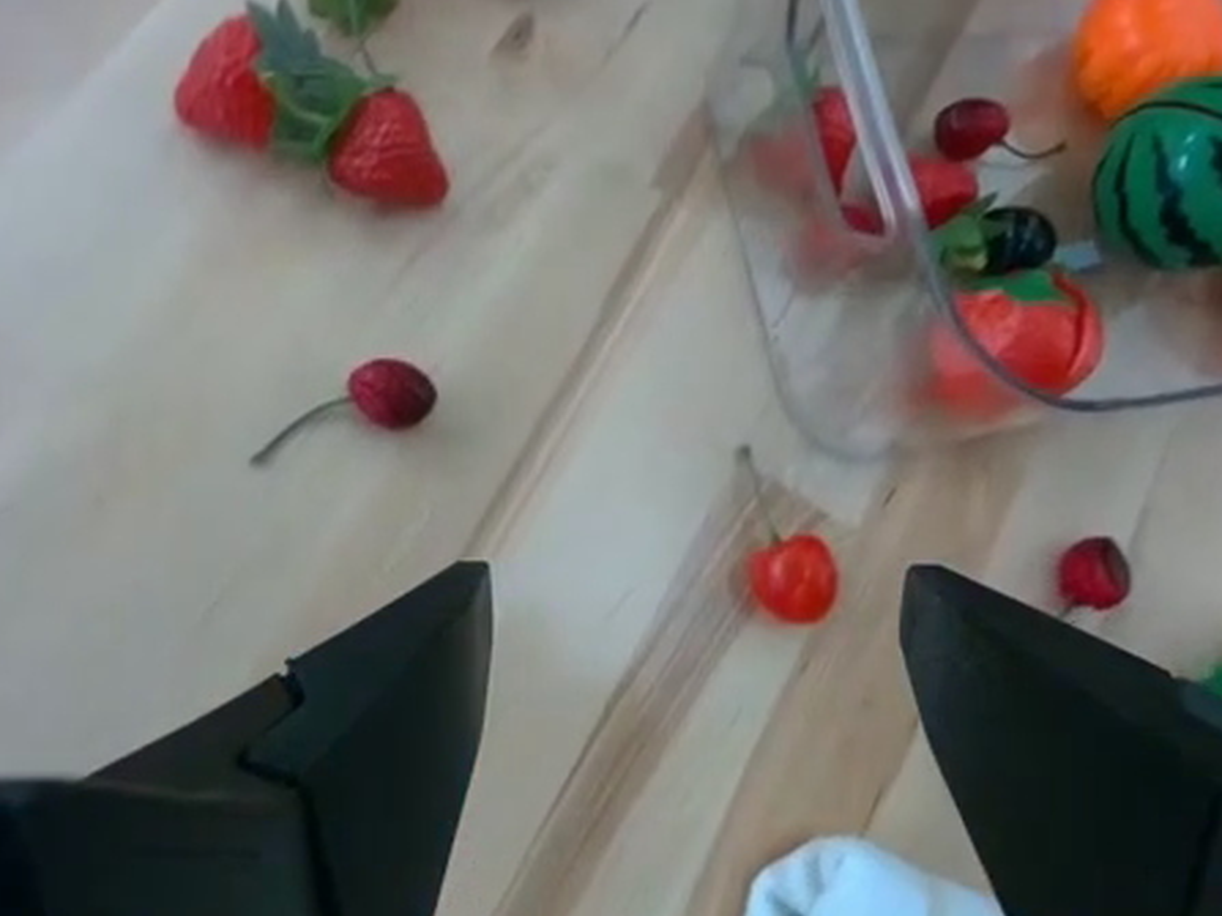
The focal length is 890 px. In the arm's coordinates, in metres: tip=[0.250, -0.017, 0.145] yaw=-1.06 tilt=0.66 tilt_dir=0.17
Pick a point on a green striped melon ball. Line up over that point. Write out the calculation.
Green striped melon ball: pixel (1204, 165)
Where the gripper would land: (526, 650)
Gap right in the picture ≈ 0.195 m
Gap up in the picture ≈ 0.143 m
Picture right, in the arm's axes = (cos(yaw), sin(yaw)) = (cos(-1.06), sin(-1.06)) = (0.489, -0.872)
Picture up, in the arm's axes = (-sin(yaw), cos(yaw)) = (0.872, 0.489)
Move = gap right × picture right + gap up × picture up = 0.195 × (0.489, -0.872) + 0.143 × (0.872, 0.489) = (0.220, -0.100) m
Goal = tip + move = (0.250, -0.017) + (0.220, -0.100) = (0.470, -0.117) m
Distance to move = √(0.220² + (-0.100)²) = 0.242 m
Lined up before the move (within 0.02 m)? 0.242 ≥ 0.02, so no
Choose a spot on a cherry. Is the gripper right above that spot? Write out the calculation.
Cherry: pixel (974, 124)
Where the gripper would land: (526, 650)
Gap right in the picture ≈ 0.142 m
Gap up in the picture ≈ 0.171 m
Picture right, in the arm's axes = (cos(yaw), sin(yaw)) = (cos(-1.06), sin(-1.06)) = (0.489, -0.872)
Picture up, in the arm's axes = (-sin(yaw), cos(yaw)) = (0.872, 0.489)
Move = gap right × picture right + gap up × picture up = 0.142 × (0.489, -0.872) + 0.171 × (0.872, 0.489) = (0.219, -0.040) m
Goal = tip + move = (0.250, -0.017) + (0.219, -0.040) = (0.469, -0.057) m
Distance to move = √(0.219² + (-0.040)²) = 0.223 m
Lined up (within 0.02 m)? 0.223 ≥ 0.02, so no
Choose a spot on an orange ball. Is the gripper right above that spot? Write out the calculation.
Orange ball: pixel (1155, 36)
Where the gripper would land: (526, 650)
Gap right in the picture ≈ 0.200 m
Gap up in the picture ≈ 0.201 m
Picture right, in the arm's axes = (cos(yaw), sin(yaw)) = (cos(-1.06), sin(-1.06)) = (0.489, -0.872)
Picture up, in the arm's axes = (-sin(yaw), cos(yaw)) = (0.872, 0.489)
Move = gap right × picture right + gap up × picture up = 0.200 × (0.489, -0.872) + 0.201 × (0.872, 0.489) = (0.273, -0.076) m
Goal = tip + move = (0.250, -0.017) + (0.273, -0.076) = (0.523, -0.093) m
Distance to move = √(0.273² + (-0.076)²) = 0.283 m
Lined up (within 0.02 m)? 0.283 ≥ 0.02, so no
